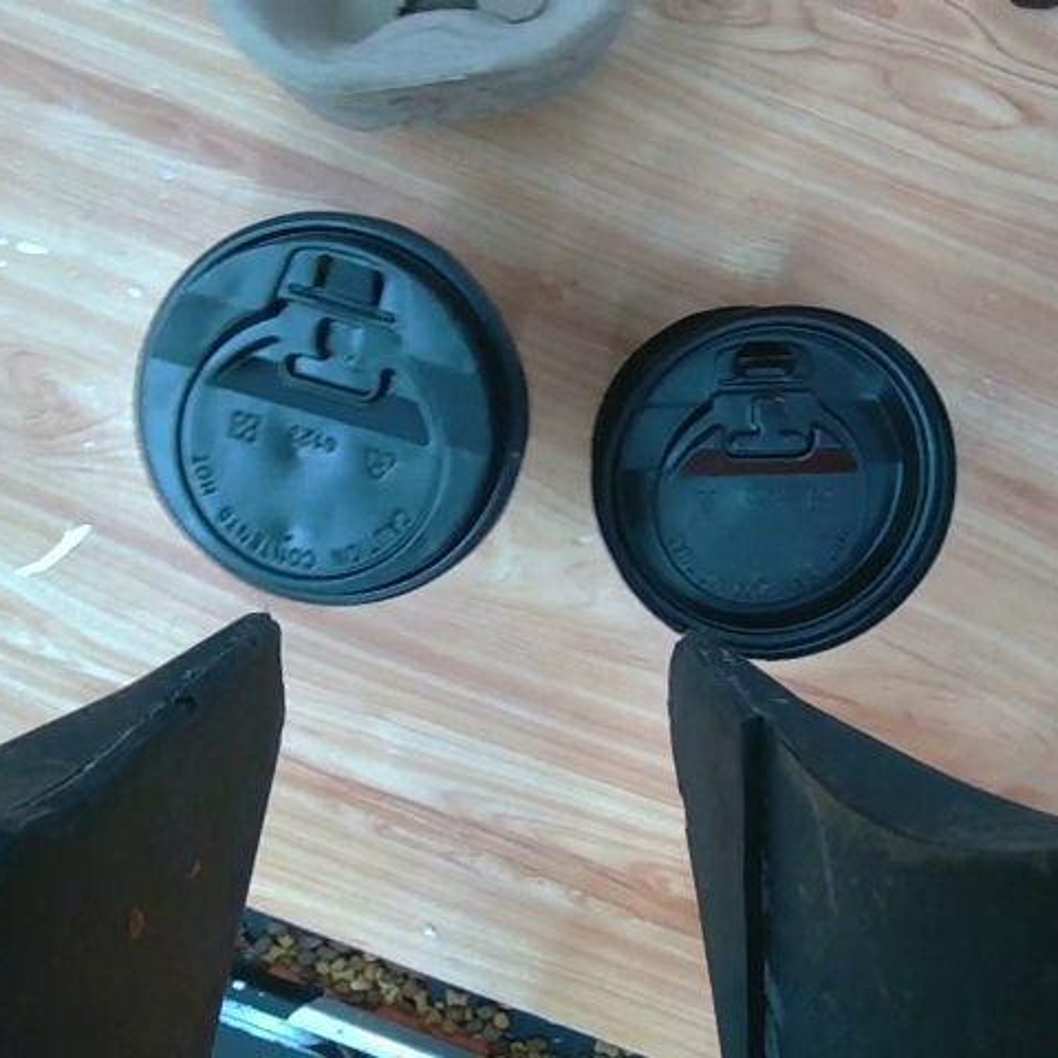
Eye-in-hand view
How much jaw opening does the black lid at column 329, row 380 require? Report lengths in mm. ~85 millimeters
